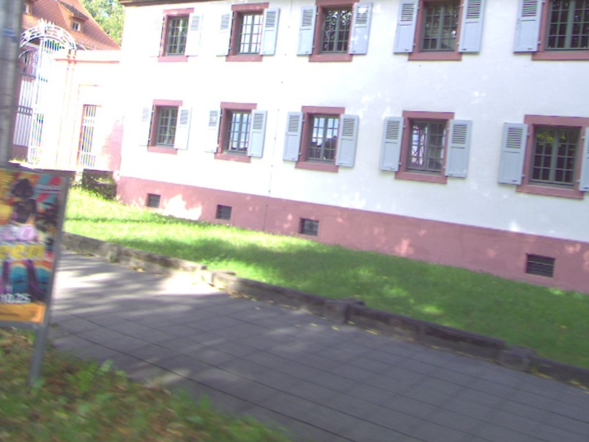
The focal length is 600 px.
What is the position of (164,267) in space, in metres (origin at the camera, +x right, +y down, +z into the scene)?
(-1.63, 0.56, 7.58)

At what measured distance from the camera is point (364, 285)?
8.35m

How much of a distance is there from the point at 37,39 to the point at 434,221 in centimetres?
2454

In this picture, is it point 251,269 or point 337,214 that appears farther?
point 337,214

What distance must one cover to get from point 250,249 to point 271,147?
7591 mm

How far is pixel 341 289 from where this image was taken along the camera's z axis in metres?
7.44

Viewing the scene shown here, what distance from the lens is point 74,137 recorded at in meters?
22.9

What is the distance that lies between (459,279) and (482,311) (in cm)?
258

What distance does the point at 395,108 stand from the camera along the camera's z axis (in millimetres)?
15514

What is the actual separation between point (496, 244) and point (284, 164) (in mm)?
6371

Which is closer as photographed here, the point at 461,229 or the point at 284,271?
the point at 284,271

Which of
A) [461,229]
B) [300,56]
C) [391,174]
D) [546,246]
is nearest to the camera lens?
[546,246]

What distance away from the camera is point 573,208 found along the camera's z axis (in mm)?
13298

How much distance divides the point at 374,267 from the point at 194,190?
32.8 feet

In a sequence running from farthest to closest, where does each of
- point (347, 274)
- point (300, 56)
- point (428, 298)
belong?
point (300, 56) > point (347, 274) > point (428, 298)

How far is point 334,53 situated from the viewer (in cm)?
1656

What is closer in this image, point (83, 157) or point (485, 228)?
point (485, 228)

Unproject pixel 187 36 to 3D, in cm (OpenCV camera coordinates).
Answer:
(-362, -600, 1985)

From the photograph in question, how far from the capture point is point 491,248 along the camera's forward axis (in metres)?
14.2

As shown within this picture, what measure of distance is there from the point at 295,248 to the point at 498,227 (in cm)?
552

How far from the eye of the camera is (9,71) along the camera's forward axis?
3.45 metres

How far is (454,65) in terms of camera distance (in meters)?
14.7

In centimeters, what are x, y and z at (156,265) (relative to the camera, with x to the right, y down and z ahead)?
(-175, 54, 766)
